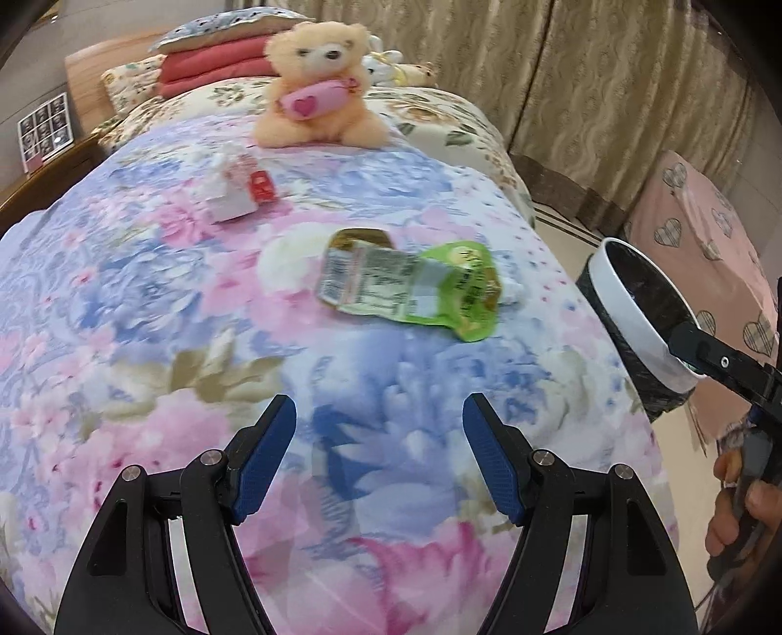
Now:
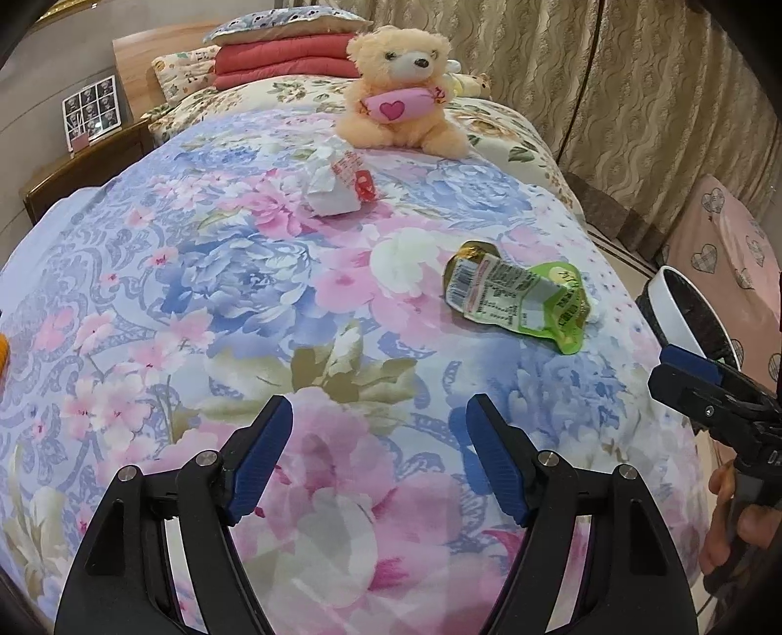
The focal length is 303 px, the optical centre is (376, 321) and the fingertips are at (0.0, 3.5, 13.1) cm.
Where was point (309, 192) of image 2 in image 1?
[205, 199]
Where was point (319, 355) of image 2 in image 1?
[196, 358]
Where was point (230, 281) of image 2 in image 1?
[132, 294]
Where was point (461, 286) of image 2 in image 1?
[337, 278]
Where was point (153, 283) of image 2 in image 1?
[77, 301]
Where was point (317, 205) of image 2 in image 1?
[216, 211]
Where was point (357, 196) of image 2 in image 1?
[252, 197]
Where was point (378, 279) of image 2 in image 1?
[261, 278]
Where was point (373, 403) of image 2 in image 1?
[237, 402]
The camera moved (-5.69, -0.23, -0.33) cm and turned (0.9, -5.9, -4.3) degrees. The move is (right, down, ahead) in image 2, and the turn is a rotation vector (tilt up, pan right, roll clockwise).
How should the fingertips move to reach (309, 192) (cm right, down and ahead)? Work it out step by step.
In image 1: (205, 199)
Lens distortion: too large to triangulate
Depth by eye ≈ 22.3 cm
Right of the camera ≈ -5.4 cm
Down from the camera ≈ -10.4 cm
Offset = (right, down, depth) - fingertips = (-5.4, -10.4, 22.3) - (0.0, 3.5, 13.1) = (-5.4, -13.9, 9.2) cm
Between the fingers? no
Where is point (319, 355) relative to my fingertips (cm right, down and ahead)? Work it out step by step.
In image 1: (196, 358)
Lens distortion: too large to triangulate
Depth by eye ≈ 16.1 cm
Right of the camera = (x - centre x) × depth / focal length = (319 - 376) × 16.1 / 303 = -3.0 cm
Down from the camera = (y - centre y) × depth / focal length = (355 - 321) × 16.1 / 303 = 1.8 cm
Offset = (right, down, depth) - fingertips = (-3.0, 1.8, 16.1) - (0.0, 3.5, 13.1) = (-3.0, -1.7, 3.0) cm
Between the fingers? no
